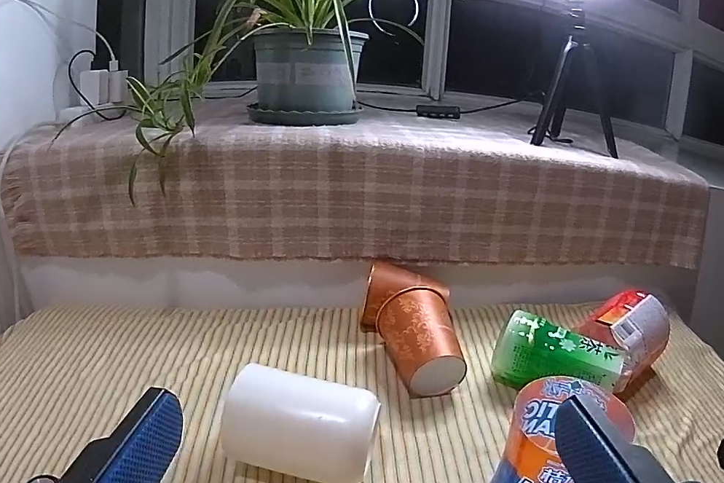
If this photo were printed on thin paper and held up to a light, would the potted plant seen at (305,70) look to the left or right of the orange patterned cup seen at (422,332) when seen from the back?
right

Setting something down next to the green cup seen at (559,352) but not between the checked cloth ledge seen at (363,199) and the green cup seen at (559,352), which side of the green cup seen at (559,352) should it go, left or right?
right

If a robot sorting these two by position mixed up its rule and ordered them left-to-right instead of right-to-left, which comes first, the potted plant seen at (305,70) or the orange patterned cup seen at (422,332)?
the potted plant

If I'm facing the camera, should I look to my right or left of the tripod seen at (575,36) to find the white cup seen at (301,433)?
right

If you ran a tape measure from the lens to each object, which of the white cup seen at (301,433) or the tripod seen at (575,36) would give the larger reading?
the tripod

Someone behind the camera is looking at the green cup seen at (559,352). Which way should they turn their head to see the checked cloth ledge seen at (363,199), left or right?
left

